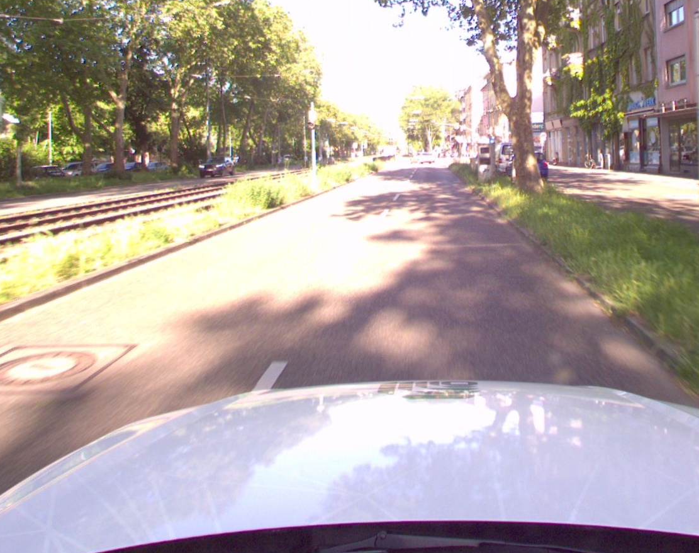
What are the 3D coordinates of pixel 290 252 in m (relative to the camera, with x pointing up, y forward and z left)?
(0.41, 10.04, 0.90)

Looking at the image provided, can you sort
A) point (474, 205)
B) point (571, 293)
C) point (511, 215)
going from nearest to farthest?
point (571, 293) < point (511, 215) < point (474, 205)

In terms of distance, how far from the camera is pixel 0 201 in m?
28.8

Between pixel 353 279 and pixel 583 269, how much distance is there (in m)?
2.76

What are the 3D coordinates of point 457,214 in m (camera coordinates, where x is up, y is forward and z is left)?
(1.48, 14.93, -2.69)

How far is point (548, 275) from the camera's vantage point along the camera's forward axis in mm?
7441

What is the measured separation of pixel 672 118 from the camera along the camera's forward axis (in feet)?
92.1

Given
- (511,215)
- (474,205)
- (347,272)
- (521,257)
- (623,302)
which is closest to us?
(623,302)

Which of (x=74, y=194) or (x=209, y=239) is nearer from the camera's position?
(x=209, y=239)

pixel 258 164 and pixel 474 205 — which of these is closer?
pixel 474 205

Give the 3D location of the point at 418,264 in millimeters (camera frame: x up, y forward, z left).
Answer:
(160, 8487, -977)

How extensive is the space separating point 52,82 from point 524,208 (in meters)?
35.8

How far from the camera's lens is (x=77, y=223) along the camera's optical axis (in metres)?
17.3

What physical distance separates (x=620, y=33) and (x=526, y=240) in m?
31.0

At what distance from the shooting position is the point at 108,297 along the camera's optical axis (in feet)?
24.1

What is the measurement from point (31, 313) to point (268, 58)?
4290cm

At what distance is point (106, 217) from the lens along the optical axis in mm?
18757

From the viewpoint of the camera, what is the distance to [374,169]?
44356 millimetres

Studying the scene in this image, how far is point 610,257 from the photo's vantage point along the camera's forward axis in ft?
23.2

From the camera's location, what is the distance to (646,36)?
3025 cm

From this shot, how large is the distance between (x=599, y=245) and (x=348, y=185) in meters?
21.9

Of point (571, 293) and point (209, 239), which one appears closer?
point (571, 293)

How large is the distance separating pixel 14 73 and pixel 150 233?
2461 centimetres
